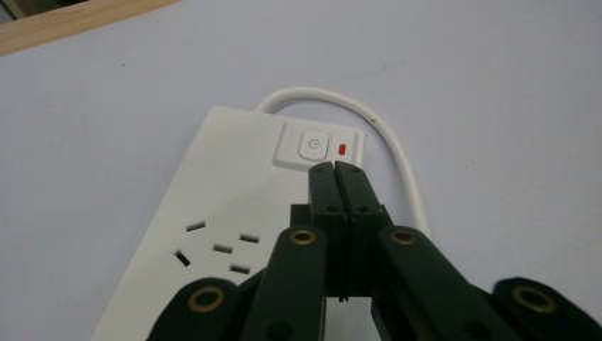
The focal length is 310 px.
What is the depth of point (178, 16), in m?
0.262
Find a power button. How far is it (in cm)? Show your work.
Position in the image: (314, 145)
Edges: (301, 142), (326, 148)
Span in the image = sqrt((326 - 301)^2 + (148 - 142)^2) = 26 px
True span: about 1.3 cm
Depth = focal length * true span / span in the image = 310 * 1.3 / 26 = 15.5 cm
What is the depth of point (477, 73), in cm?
22.5
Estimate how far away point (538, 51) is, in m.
0.241
